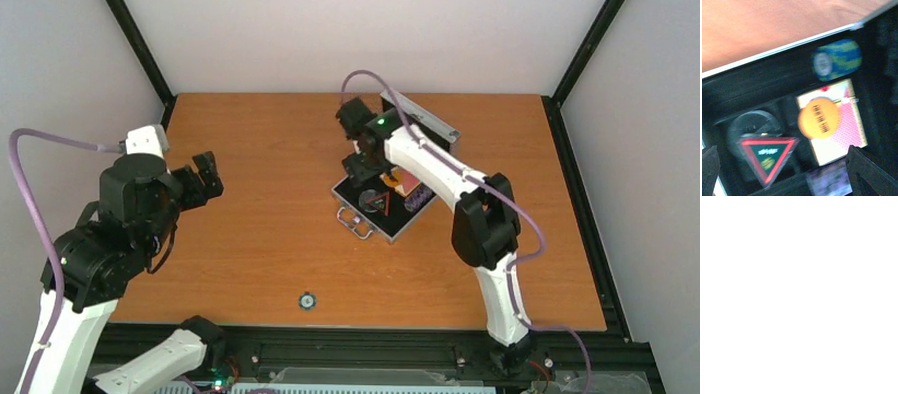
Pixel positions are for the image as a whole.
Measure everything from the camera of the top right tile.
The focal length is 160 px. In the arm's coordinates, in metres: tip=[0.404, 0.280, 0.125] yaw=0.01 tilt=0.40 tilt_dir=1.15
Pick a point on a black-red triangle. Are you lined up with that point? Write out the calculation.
Black-red triangle: at (767, 157)
Where the gripper would land: (769, 119)
Gap right in the image ≈ -0.003 m
Gap up in the image ≈ -0.045 m
Image right, in the arm's axes = (cos(yaw), sin(yaw)) = (cos(0.01), sin(0.01)) = (1.000, 0.010)
Image up, in the arm's axes = (-sin(yaw), cos(yaw)) = (-0.010, 1.000)
Move = gap right × image right + gap up × image up = -0.003 × (1.000, 0.010) + (-0.045) × (-0.010, 1.000) = (-0.003, -0.045) m
Goal = tip + move = (0.404, 0.280) + (-0.003, -0.045) = (0.401, 0.235) m
Length of the move = √((-0.003)² + (-0.045)²) = 0.045 m
Lined up (within 0.02 m)? 0.045 ≥ 0.02, so no
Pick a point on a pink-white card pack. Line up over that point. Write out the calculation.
Pink-white card pack: at (846, 130)
Where the gripper would land: (769, 119)
Gap right in the image ≈ 0.095 m
Gap up in the image ≈ -0.016 m
Image right, in the arm's axes = (cos(yaw), sin(yaw)) = (cos(0.01), sin(0.01)) = (1.000, 0.010)
Image up, in the arm's axes = (-sin(yaw), cos(yaw)) = (-0.010, 1.000)
Move = gap right × image right + gap up × image up = 0.095 × (1.000, 0.010) + (-0.016) × (-0.010, 1.000) = (0.095, -0.015) m
Goal = tip + move = (0.404, 0.280) + (0.095, -0.015) = (0.499, 0.265) m
Length of the move = √(0.095² + (-0.015)²) = 0.096 m
Lined up already (within 0.02 m)? 0.096 ≥ 0.02, so no
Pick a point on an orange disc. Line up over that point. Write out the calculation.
Orange disc: at (819, 118)
Where the gripper would land: (769, 119)
Gap right in the image ≈ 0.056 m
Gap up in the image ≈ 0.001 m
Image right, in the arm's axes = (cos(yaw), sin(yaw)) = (cos(0.01), sin(0.01)) = (1.000, 0.010)
Image up, in the arm's axes = (-sin(yaw), cos(yaw)) = (-0.010, 1.000)
Move = gap right × image right + gap up × image up = 0.056 × (1.000, 0.010) + 0.001 × (-0.010, 1.000) = (0.056, 0.002) m
Goal = tip + move = (0.404, 0.280) + (0.056, 0.002) = (0.460, 0.282) m
Length of the move = √(0.056² + 0.002²) = 0.056 m
Lined up already (within 0.02 m)? 0.056 ≥ 0.02, so no
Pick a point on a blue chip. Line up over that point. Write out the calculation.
Blue chip: at (836, 59)
Where the gripper would land: (769, 119)
Gap right in the image ≈ 0.070 m
Gap up in the image ≈ 0.068 m
Image right, in the arm's axes = (cos(yaw), sin(yaw)) = (cos(0.01), sin(0.01)) = (1.000, 0.010)
Image up, in the arm's axes = (-sin(yaw), cos(yaw)) = (-0.010, 1.000)
Move = gap right × image right + gap up × image up = 0.070 × (1.000, 0.010) + 0.068 × (-0.010, 1.000) = (0.069, 0.069) m
Goal = tip + move = (0.404, 0.280) + (0.069, 0.069) = (0.473, 0.349) m
Length of the move = √(0.069² + 0.069²) = 0.098 m
Lined up already (within 0.02 m)? 0.098 ≥ 0.02, so no
